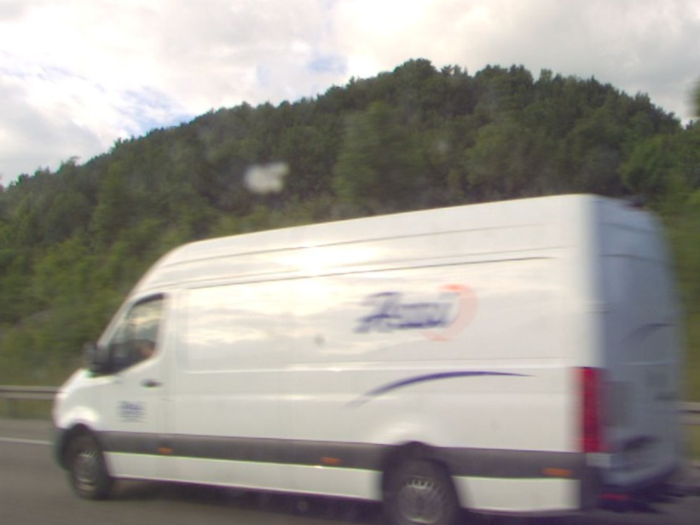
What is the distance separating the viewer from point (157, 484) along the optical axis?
27.4 feet

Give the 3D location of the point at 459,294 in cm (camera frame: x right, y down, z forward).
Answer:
(84, 23, 635)

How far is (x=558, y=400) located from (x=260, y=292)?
3104 millimetres

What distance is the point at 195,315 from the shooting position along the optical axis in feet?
27.3

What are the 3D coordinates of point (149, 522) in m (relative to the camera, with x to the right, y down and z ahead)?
(-1.77, 2.24, 7.62)

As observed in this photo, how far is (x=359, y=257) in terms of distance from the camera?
7.04 metres

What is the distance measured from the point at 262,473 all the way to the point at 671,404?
3782mm

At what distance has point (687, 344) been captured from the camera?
203 inches

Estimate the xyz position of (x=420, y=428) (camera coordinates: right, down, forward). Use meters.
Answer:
(0.55, 1.23, 6.36)

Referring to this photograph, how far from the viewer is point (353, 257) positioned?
709 cm

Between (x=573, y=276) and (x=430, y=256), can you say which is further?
(x=430, y=256)

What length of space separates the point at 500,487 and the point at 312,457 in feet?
5.95

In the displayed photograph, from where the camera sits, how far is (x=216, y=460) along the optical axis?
7860 mm

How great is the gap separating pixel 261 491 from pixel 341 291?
197cm

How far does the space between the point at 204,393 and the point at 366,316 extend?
201cm

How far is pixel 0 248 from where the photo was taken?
166ft

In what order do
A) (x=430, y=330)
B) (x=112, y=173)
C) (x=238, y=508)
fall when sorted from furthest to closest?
(x=112, y=173), (x=238, y=508), (x=430, y=330)

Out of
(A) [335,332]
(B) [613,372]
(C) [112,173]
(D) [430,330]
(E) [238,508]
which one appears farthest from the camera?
(C) [112,173]

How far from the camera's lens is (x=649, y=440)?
17.1 ft

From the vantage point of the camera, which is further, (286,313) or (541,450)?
(286,313)

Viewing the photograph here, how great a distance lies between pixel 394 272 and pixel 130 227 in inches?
1668

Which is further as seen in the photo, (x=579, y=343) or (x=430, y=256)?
(x=430, y=256)

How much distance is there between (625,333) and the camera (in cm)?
543
